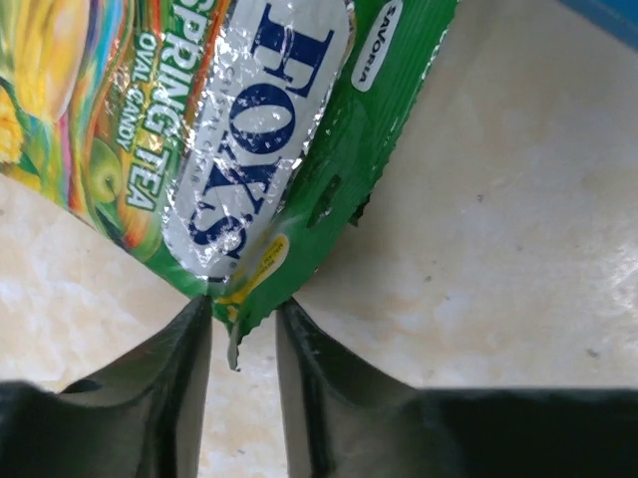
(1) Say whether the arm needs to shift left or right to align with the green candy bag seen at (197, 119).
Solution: left
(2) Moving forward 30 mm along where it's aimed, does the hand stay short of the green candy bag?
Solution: No.
